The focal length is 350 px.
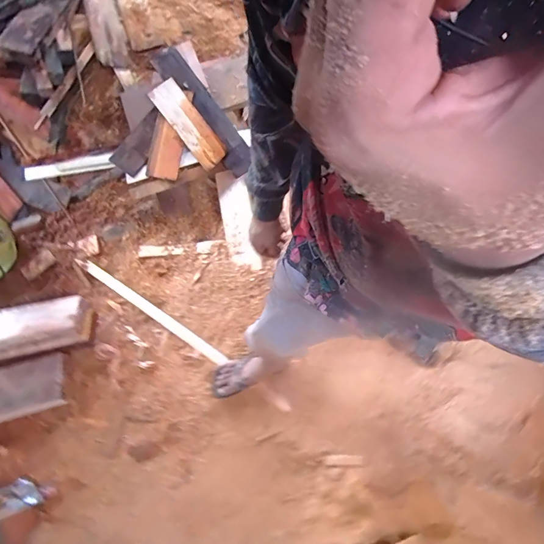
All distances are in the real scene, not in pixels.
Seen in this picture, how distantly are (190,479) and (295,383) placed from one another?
0.436 m

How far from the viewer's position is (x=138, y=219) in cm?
149.5

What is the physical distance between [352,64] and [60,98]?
173.6 cm

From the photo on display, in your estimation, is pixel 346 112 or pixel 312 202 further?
pixel 312 202

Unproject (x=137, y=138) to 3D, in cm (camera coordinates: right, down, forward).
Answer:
(-53.4, -52.9, 140.9)

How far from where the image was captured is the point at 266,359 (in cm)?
122.3

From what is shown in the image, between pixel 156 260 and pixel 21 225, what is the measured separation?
563 mm

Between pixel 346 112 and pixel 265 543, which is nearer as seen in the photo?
pixel 346 112

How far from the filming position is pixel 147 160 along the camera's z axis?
1.407 metres

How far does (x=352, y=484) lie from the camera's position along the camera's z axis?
3.428 feet

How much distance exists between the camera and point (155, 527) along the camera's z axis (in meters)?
1.058

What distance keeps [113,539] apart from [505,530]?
3.682 feet

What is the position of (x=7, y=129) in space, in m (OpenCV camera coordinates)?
(-1.074, -0.578, 1.440)

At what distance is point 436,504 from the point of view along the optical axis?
3.341 ft

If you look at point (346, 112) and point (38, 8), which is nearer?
point (346, 112)

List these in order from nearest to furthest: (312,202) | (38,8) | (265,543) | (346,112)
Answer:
(346,112), (312,202), (265,543), (38,8)

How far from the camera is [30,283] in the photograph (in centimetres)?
143.2

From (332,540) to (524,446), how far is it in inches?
24.59

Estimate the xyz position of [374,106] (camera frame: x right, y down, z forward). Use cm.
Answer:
(2.2, -3.6, 7.7)

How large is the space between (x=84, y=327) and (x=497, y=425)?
1.367 meters

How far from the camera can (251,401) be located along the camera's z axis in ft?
3.846

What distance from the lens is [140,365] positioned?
1232mm

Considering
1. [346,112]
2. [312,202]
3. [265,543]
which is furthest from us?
[265,543]
